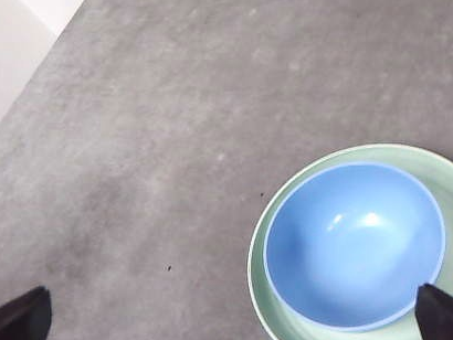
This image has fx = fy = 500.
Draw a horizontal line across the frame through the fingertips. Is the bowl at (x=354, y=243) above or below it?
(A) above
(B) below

A

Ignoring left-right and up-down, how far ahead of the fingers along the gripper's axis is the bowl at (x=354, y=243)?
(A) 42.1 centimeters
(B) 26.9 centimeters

B

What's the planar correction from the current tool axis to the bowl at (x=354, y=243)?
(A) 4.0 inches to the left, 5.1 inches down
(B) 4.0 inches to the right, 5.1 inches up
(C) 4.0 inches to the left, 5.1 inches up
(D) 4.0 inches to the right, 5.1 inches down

D

